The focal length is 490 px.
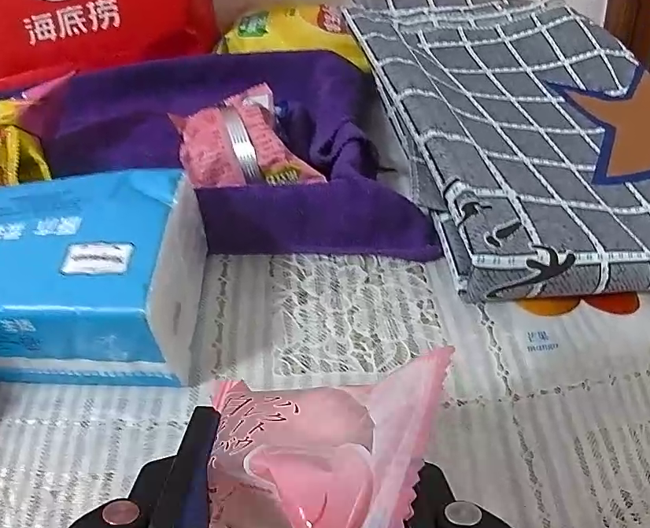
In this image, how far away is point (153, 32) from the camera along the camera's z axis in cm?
35.4

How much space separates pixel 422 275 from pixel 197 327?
0.366ft

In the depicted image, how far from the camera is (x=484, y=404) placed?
184 millimetres

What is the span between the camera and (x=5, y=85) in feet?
1.195

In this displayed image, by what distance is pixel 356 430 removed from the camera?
9.3 cm

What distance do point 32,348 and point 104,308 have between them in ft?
0.147

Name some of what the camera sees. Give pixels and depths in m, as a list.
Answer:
- pink peach-shaped snack packet (330,456): 0.088 m
- folded grey checked cloth (558,134): 0.303 m

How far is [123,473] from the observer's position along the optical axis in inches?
6.34

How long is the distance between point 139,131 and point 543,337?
1.009 ft

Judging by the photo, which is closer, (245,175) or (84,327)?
(84,327)

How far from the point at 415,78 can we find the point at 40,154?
243 mm

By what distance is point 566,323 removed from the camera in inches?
8.41

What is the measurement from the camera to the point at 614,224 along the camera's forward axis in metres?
0.231

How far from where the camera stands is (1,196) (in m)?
0.192

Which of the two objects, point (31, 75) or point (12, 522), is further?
point (31, 75)

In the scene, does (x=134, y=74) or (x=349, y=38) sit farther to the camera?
(x=349, y=38)

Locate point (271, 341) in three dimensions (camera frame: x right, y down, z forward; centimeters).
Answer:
(-2.3, 3.3, 20.8)

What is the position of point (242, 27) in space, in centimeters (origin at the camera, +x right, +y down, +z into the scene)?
(-6.9, -20.9, 38.7)
